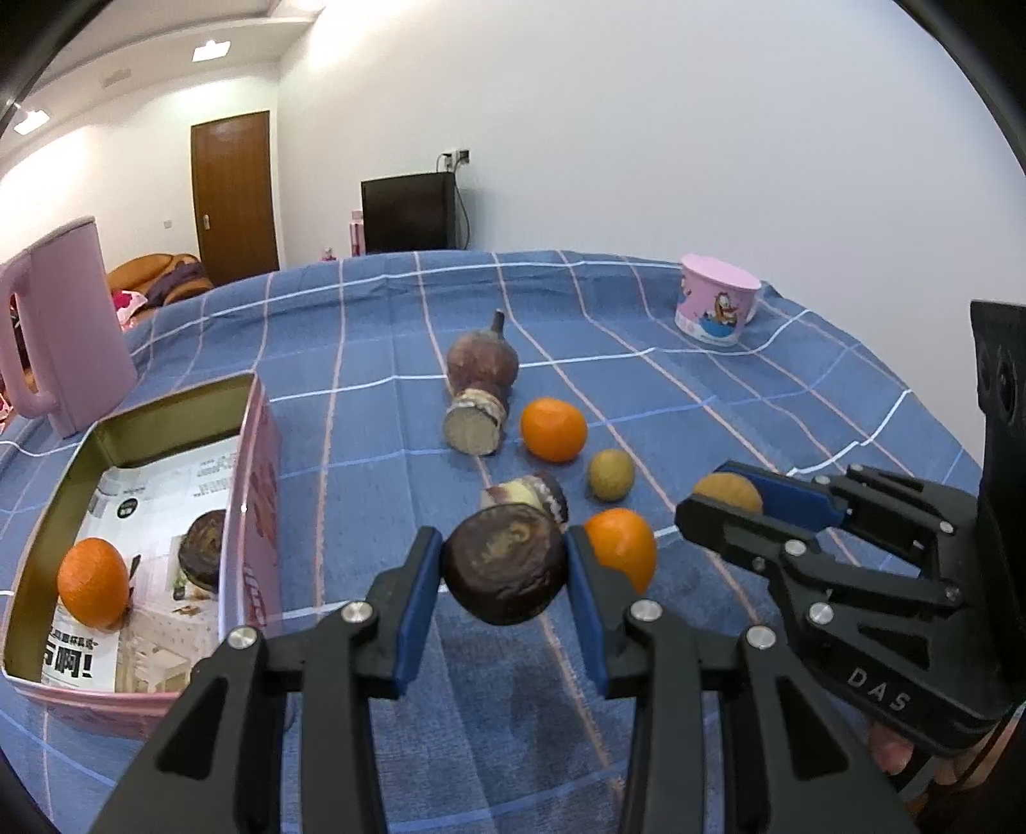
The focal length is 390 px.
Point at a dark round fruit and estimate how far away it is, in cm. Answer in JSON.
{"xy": [504, 560], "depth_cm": 10.4}
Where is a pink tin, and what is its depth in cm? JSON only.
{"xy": [229, 407], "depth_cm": 21.2}
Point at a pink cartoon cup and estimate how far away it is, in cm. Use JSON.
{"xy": [717, 294], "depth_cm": 35.8}
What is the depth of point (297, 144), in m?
2.447
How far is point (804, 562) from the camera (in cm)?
8.1
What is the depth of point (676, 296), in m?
0.456
